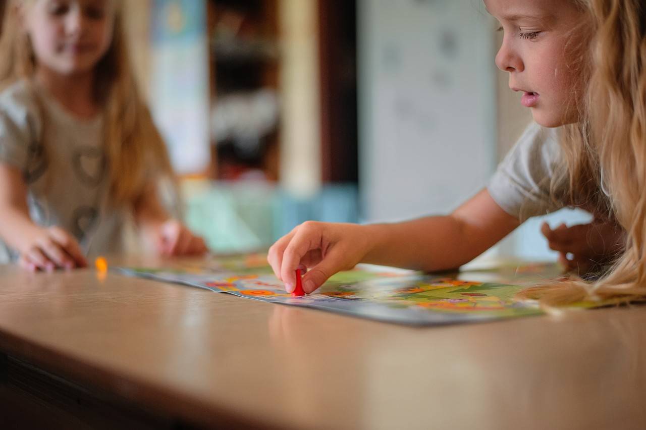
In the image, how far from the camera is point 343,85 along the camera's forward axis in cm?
349

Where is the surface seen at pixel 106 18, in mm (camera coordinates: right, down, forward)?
(-441, -401, 1360)

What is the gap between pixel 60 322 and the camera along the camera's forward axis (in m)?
0.49

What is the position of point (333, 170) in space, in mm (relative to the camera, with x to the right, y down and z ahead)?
(57, -234, 3490)

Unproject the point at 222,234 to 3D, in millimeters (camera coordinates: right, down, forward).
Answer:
(-512, 99, 3410)

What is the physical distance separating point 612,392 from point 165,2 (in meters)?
3.51

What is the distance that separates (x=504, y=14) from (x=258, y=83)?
3.10 m

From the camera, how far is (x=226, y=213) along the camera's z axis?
11.1 ft

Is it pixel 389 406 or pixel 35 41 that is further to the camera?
pixel 35 41

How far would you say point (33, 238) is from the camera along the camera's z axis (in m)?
1.04

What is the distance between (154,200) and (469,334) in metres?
1.15

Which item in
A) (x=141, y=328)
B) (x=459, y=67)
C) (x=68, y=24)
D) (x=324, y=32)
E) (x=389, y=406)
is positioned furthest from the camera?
(x=324, y=32)

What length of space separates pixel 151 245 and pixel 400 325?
1102 millimetres

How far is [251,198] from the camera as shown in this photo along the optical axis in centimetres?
340

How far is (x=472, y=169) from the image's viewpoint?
2871 millimetres

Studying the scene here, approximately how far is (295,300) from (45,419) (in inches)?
8.6

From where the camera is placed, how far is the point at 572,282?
603 millimetres

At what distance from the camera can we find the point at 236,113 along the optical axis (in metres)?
3.55

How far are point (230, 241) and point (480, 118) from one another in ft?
4.53

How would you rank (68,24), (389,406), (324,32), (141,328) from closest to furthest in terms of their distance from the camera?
(389,406) < (141,328) < (68,24) < (324,32)

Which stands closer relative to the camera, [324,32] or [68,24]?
[68,24]

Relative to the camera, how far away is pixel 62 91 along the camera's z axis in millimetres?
1431

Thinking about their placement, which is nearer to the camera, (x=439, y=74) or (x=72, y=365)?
(x=72, y=365)
